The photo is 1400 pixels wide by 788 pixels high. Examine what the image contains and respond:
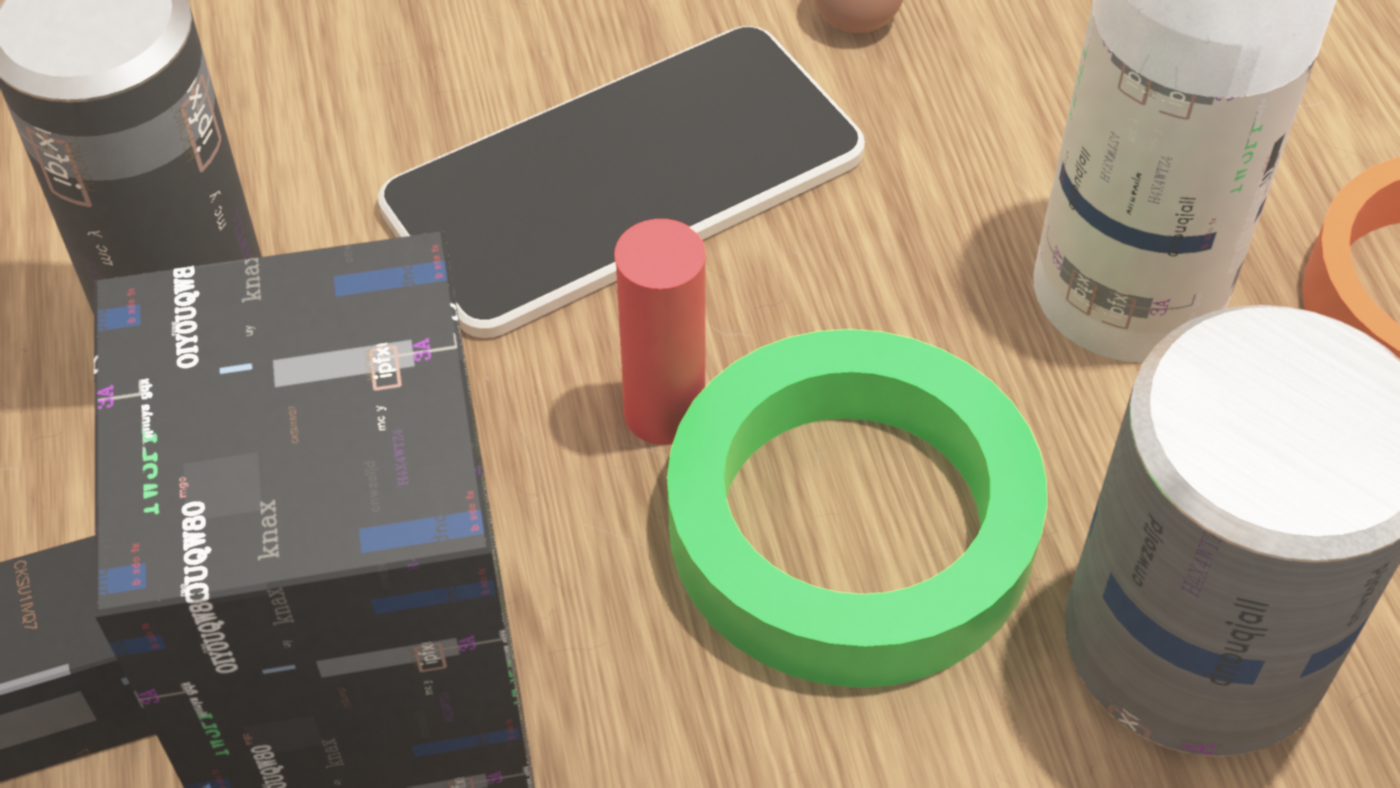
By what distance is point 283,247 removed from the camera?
62.5cm

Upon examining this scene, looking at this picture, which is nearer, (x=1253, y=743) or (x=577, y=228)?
(x=1253, y=743)

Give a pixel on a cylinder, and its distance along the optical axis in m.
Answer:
(660,325), 0.531 m

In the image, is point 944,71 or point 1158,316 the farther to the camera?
point 944,71

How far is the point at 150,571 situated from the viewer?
31.4 centimetres

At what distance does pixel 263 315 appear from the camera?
34.5 centimetres

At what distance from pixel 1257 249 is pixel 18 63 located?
1.261 feet

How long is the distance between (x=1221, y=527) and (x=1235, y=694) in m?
0.070

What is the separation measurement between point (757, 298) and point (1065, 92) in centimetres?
14.4

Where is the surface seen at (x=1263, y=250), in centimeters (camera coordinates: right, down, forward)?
(18.5, -4.7, 62.4)

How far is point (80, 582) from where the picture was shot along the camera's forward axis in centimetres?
49.9

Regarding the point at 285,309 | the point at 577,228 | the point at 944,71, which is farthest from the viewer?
the point at 944,71

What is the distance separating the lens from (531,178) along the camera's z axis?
2.072 feet

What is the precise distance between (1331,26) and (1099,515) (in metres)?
0.285

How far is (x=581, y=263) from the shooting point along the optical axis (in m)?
0.610

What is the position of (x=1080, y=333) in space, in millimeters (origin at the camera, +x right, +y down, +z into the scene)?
(119, -19, 596)

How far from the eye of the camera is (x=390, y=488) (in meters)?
0.323

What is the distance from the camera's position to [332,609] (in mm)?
321
